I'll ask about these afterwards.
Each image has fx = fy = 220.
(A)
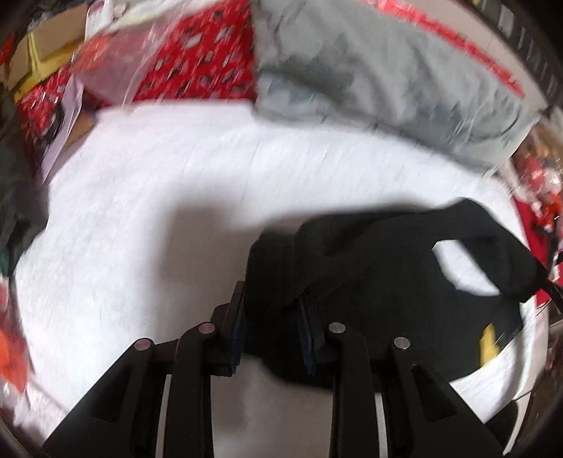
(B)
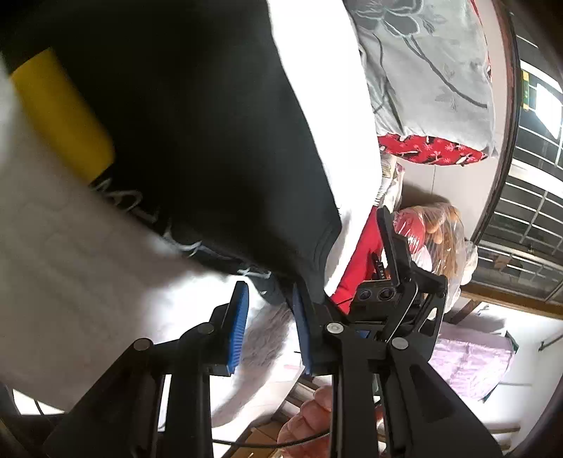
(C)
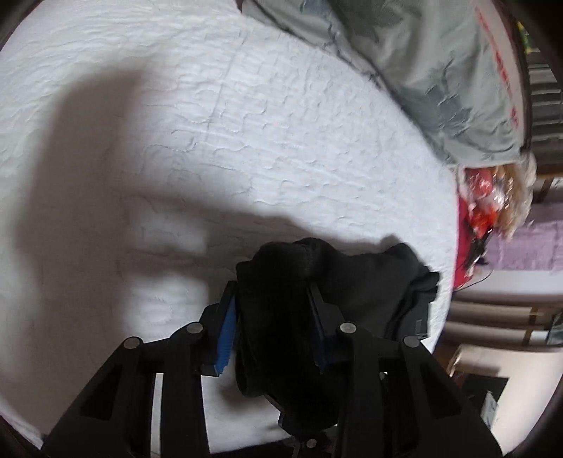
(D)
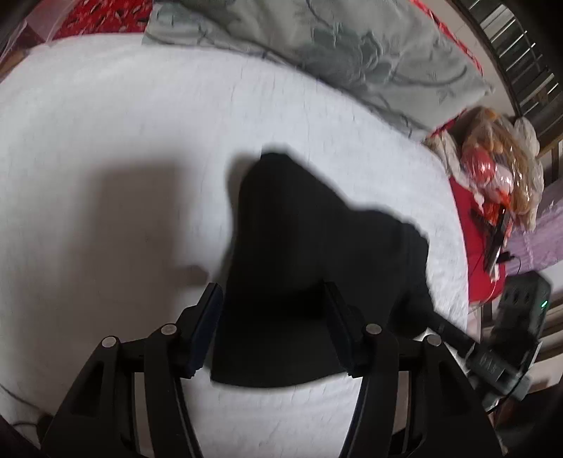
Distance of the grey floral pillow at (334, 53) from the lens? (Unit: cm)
24.9 cm.
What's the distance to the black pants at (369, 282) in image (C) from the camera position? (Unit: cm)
16.1 cm.
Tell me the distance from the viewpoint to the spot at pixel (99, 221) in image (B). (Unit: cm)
6.8 cm.
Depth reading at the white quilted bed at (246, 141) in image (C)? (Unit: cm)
13.7 cm.
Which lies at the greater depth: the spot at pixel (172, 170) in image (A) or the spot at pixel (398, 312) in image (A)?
The spot at pixel (172, 170) in image (A).
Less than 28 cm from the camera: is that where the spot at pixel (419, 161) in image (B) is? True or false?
False.
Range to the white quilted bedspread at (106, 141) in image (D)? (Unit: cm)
13.2 cm.
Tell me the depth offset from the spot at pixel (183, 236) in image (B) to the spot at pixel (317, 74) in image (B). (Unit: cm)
5.9 cm.
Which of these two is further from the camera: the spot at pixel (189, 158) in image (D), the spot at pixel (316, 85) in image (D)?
The spot at pixel (316, 85) in image (D).
